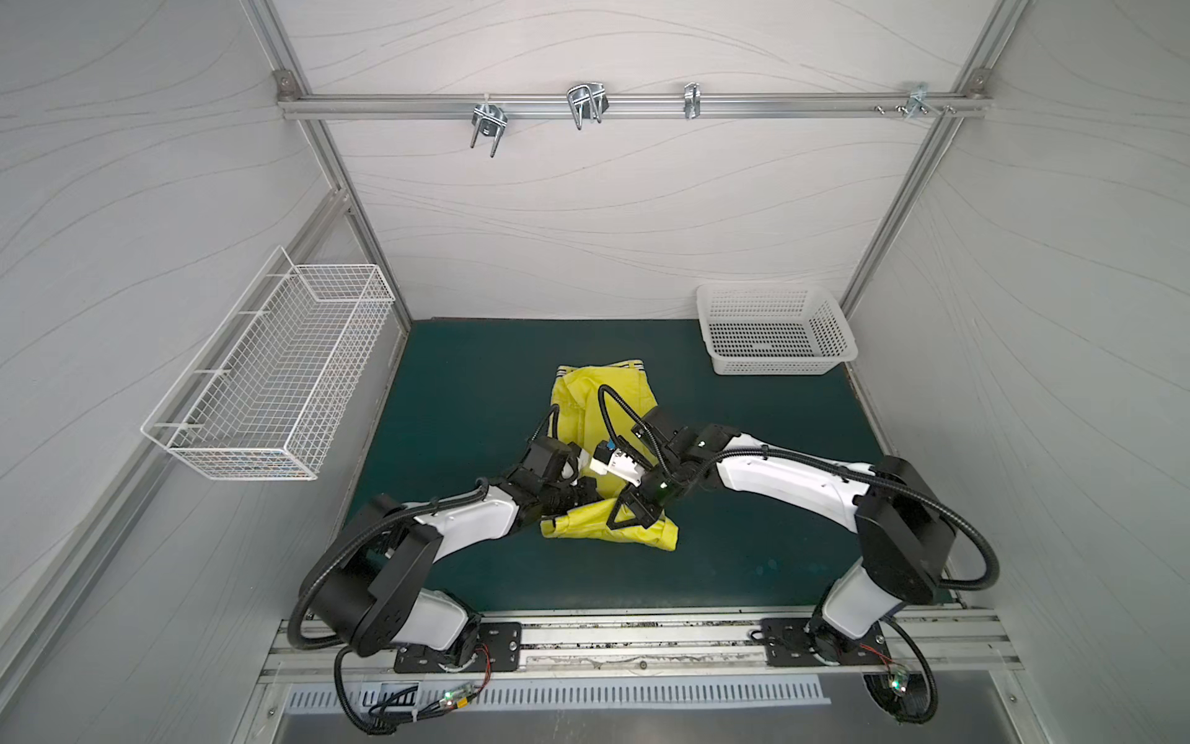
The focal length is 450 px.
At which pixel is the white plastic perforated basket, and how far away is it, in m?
(801, 330), 1.214 m
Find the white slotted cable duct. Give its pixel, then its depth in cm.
(489, 693), 71.5 cm
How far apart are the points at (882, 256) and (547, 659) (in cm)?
110.5
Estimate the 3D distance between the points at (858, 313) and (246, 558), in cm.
139.4
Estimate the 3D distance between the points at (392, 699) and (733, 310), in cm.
108.4
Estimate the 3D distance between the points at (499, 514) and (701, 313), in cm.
72.6
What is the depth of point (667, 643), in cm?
76.7
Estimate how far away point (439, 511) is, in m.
0.526
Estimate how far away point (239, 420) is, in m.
0.659
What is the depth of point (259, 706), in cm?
70.9
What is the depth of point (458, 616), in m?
0.628
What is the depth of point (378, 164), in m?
0.926
